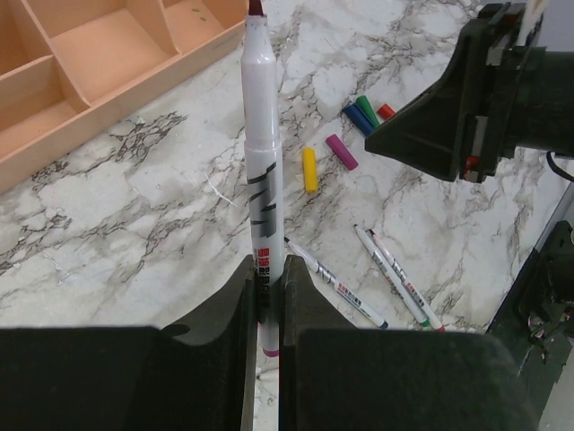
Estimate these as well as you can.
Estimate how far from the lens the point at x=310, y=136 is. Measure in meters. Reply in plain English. Relative to the camera, the point at x=310, y=136 sits at a depth of 0.36m.
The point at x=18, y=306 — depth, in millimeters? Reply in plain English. Looking through the camera, the point at x=18, y=306 is about 223mm away.
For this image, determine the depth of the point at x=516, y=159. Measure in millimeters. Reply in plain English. The z-distance from the camera to the point at x=516, y=159 is 514mm.
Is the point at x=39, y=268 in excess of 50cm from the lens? nope
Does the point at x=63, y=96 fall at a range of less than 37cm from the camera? yep
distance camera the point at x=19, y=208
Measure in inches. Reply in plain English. The depth of the point at x=19, y=208 is 9in.
